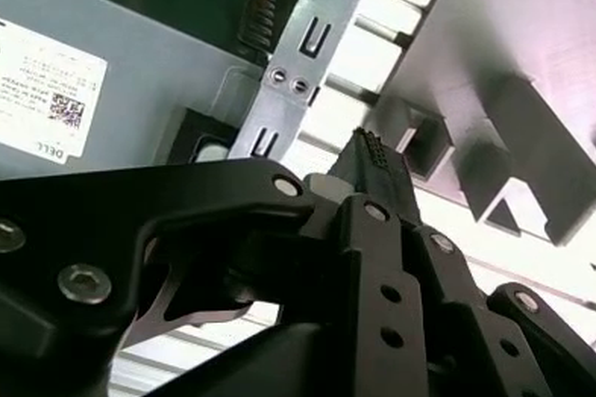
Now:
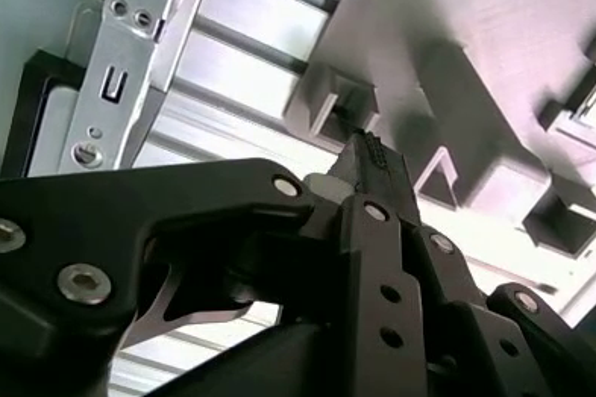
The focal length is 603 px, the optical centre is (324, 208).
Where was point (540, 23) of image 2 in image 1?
out of view
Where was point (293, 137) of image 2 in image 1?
hidden
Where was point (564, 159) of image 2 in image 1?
out of view
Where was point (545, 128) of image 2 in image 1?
out of view
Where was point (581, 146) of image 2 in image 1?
out of view
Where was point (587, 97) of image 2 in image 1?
out of view
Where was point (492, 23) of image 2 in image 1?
[559, 58]
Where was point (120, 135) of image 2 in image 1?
hidden
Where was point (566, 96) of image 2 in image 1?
out of view
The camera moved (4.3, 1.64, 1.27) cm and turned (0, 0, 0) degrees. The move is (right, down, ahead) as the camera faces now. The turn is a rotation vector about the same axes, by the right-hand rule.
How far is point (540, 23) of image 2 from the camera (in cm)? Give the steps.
Match in image 1: out of view, so can't triangulate
Estimated depth: about 33.8 cm
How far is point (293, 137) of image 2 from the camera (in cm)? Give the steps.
Match in image 1: hidden, so can't triangulate
Estimated depth: about 38.2 cm
